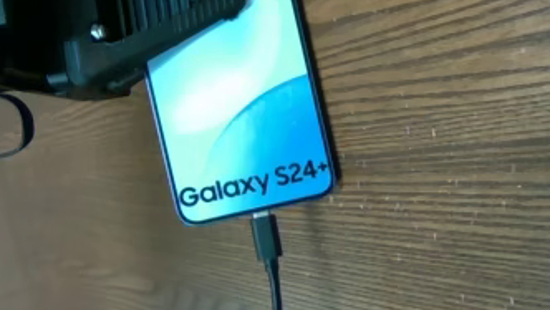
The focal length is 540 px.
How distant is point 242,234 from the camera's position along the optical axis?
337 mm

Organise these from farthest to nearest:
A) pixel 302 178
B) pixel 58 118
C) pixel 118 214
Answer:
pixel 58 118 > pixel 118 214 > pixel 302 178

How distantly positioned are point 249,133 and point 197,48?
0.046 metres

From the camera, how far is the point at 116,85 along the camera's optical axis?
261 mm

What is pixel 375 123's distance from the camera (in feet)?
0.760

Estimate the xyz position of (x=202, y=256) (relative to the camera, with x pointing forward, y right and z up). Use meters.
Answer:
(0.385, -0.049, -0.071)

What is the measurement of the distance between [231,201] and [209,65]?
64mm

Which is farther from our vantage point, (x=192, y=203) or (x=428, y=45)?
(x=192, y=203)

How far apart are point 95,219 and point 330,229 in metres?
0.348

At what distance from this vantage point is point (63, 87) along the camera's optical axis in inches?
9.70

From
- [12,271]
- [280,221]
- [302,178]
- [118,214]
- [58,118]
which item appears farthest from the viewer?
[12,271]

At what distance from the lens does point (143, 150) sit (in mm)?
430

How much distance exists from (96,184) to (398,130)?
0.377 meters

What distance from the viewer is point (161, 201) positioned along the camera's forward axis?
0.420 meters

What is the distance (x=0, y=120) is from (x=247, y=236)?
0.588m

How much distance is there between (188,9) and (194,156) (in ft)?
0.219

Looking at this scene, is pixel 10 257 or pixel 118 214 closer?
pixel 118 214

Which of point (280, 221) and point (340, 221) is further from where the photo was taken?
point (280, 221)

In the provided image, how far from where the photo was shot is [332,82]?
248 millimetres

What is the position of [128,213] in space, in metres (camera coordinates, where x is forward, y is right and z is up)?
(0.480, -0.124, -0.050)

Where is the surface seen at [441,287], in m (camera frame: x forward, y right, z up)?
(0.219, 0.070, -0.056)

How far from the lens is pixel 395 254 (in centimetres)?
23.7

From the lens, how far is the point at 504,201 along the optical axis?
18.8 cm
